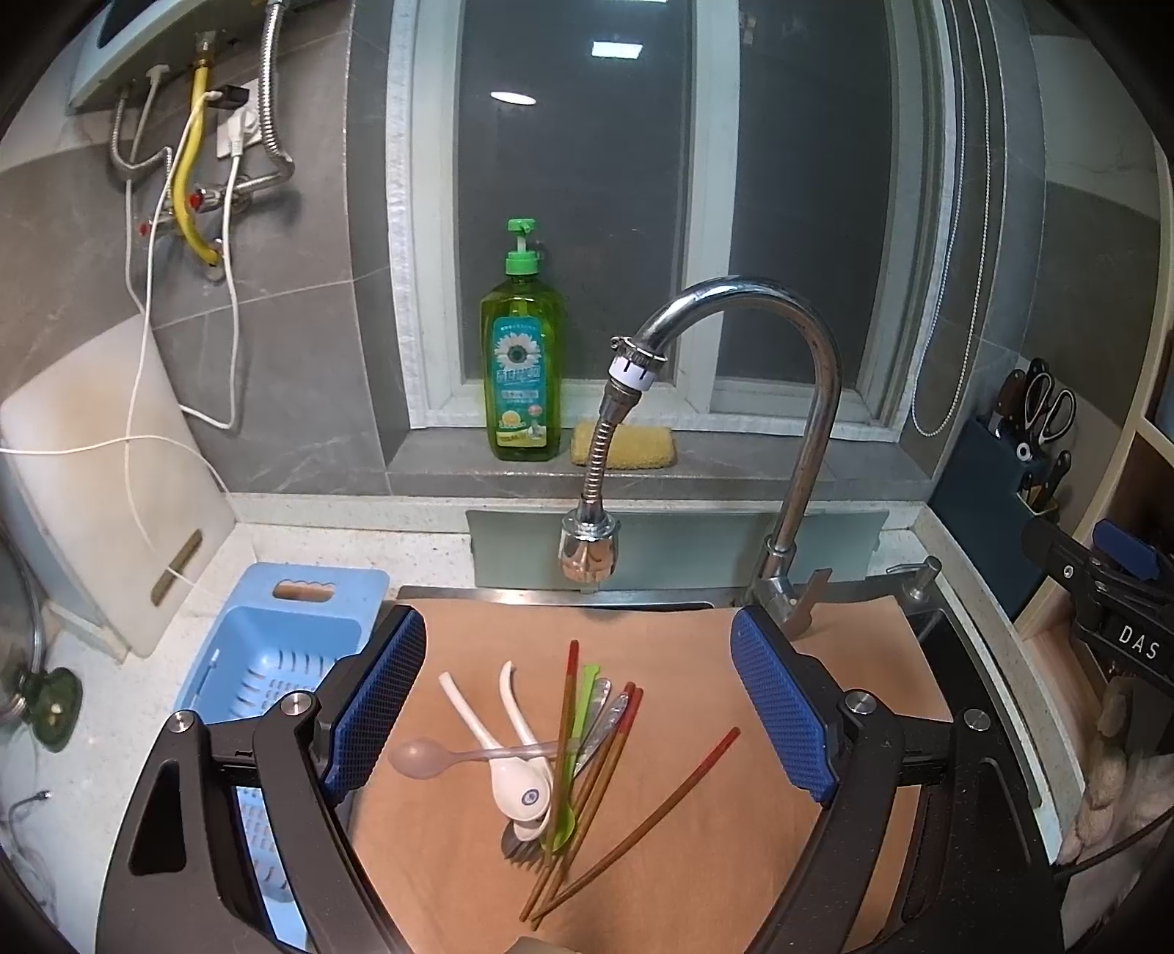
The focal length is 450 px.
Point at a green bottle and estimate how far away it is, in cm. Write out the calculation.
Position in the image: (523, 312)
Endpoints: (481, 339), (558, 339)
Apparent span = 558 - 481 = 77 px
True span ≈ 8.4 cm
Distance from the camera = focal length * true span / apparent span = 450 * 8.4 / 77 = 49.1 cm
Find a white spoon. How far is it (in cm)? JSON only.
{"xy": [519, 789], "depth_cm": 27.0}
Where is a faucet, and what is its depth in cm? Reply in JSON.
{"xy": [588, 541], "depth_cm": 34.8}
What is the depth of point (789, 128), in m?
0.402
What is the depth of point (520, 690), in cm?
35.8
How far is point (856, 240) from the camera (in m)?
0.499
